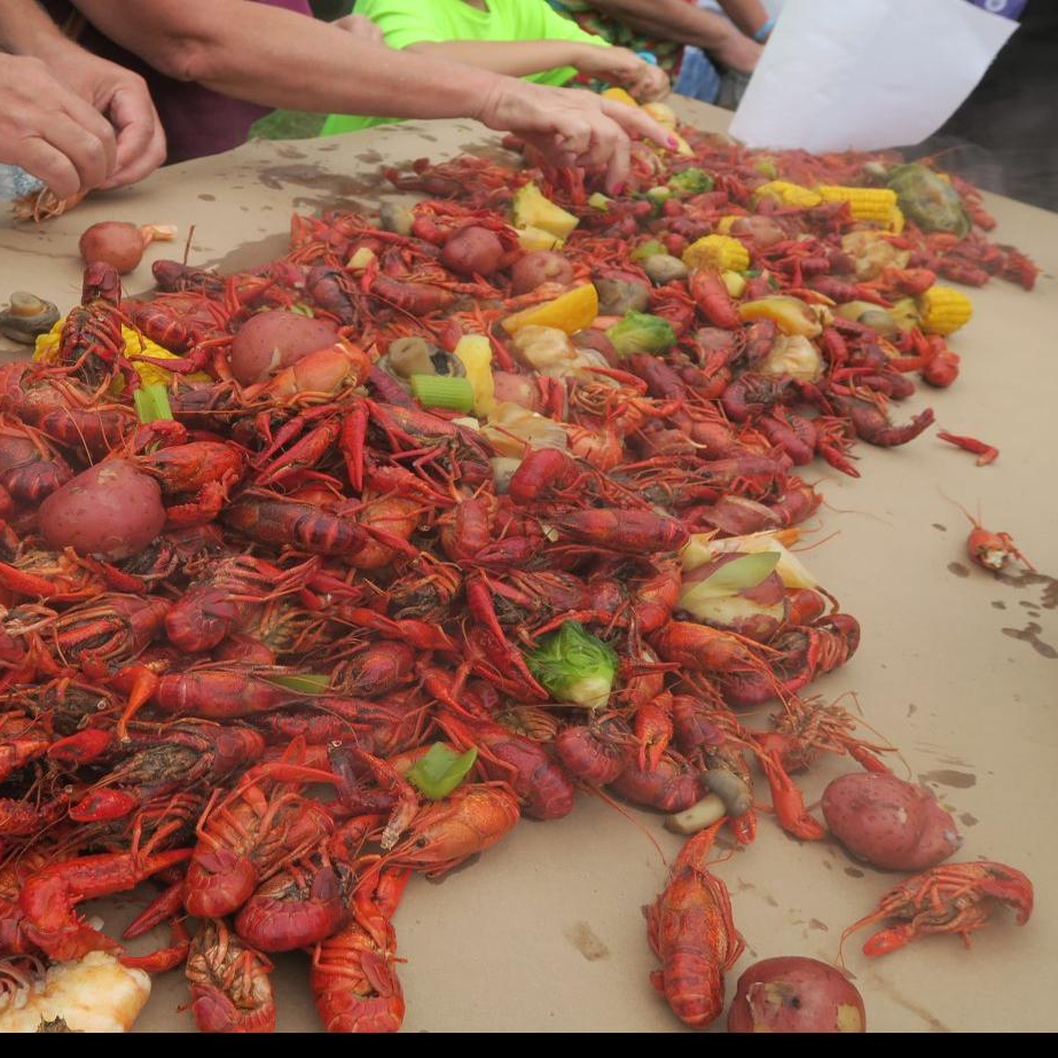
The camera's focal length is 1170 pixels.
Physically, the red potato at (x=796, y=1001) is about 1.9 inches in length.
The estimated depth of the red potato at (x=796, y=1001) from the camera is 16.7 inches.
